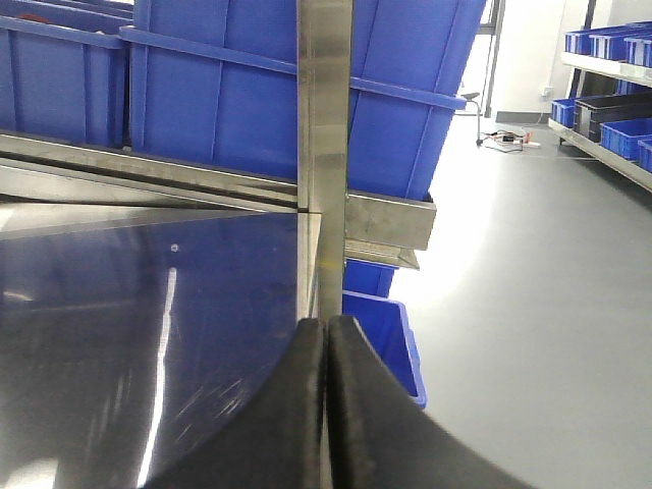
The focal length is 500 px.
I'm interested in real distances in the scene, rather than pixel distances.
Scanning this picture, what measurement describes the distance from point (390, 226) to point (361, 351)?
63.9 centimetres

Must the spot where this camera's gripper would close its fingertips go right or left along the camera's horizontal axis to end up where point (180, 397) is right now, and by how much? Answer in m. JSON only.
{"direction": "left", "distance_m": 0.097}

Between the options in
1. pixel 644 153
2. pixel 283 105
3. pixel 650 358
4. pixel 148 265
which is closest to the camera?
pixel 148 265

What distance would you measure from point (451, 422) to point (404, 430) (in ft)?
4.73

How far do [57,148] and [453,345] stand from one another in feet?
4.53

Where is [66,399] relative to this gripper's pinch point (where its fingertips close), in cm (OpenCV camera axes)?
(-16.9, 8.0, 21.0)

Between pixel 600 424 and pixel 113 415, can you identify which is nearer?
pixel 113 415

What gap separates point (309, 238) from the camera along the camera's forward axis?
590mm

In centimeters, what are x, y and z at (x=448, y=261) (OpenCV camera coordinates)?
(56.0, 13.9, 229.5)

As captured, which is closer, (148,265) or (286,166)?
(148,265)

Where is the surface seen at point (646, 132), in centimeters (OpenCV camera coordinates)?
(221.7, -68.1, 350.4)

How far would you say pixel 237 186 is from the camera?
2.310ft

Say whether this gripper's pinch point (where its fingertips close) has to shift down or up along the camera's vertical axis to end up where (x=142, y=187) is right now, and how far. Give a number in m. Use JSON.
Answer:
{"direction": "up", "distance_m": 0.089}

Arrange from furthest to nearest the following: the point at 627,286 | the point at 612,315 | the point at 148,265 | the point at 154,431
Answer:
the point at 627,286, the point at 612,315, the point at 148,265, the point at 154,431

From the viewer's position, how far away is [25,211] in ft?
2.08

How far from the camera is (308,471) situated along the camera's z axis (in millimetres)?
61

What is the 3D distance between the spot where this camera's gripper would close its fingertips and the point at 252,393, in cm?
24.4

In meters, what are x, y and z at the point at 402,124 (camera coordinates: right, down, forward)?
(0.109, -0.150, 0.712)

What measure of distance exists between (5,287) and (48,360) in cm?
13.4

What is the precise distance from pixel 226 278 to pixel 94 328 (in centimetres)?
12.9

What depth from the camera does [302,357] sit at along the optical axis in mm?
95

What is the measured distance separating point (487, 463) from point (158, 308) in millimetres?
410

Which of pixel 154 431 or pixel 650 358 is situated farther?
pixel 650 358

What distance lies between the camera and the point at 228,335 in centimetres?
40.6

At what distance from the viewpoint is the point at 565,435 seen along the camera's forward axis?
4.412 ft

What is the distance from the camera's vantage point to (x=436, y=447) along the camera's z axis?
0.07m

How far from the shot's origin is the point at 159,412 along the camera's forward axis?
1.065 feet
